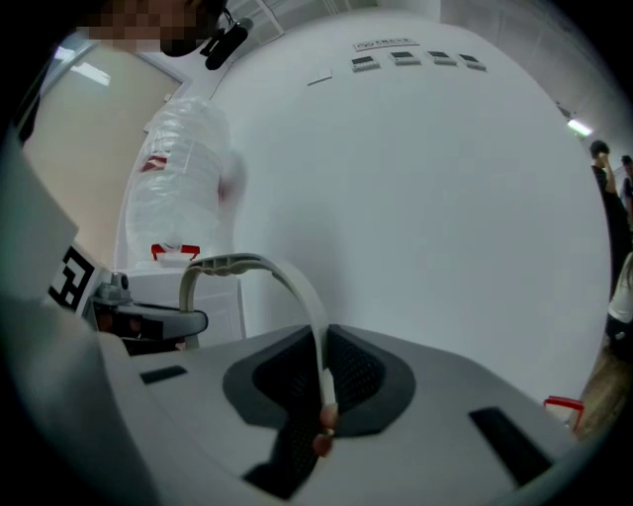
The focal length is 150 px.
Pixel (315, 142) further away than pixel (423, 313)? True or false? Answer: True
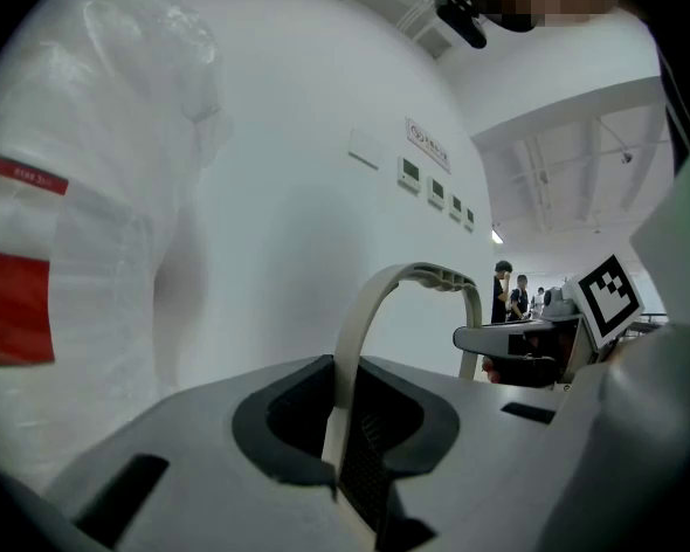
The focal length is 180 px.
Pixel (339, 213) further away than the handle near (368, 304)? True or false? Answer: True
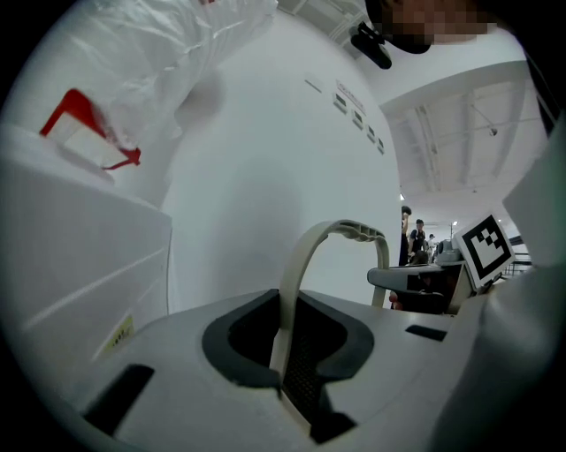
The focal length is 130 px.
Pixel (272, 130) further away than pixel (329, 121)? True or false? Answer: False
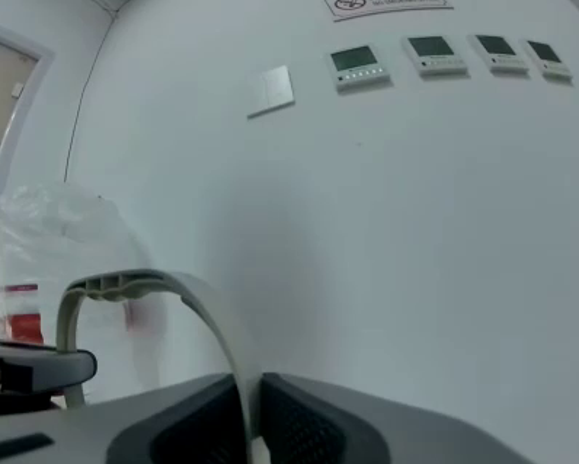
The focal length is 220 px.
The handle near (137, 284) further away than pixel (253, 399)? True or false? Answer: True
